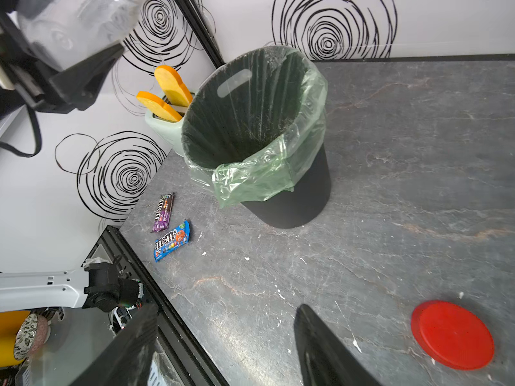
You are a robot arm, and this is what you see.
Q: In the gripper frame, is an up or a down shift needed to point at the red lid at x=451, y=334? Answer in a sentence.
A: To aim directly at the red lid at x=451, y=334, the end effector must shift, in its own frame, down.
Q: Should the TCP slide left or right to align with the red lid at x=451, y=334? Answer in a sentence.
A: In this image, the red lid at x=451, y=334 sits on the gripper's right.
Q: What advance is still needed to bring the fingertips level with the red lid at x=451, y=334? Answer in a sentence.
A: Along where the gripper points, the separation between its tips and the red lid at x=451, y=334 is 10.2cm.
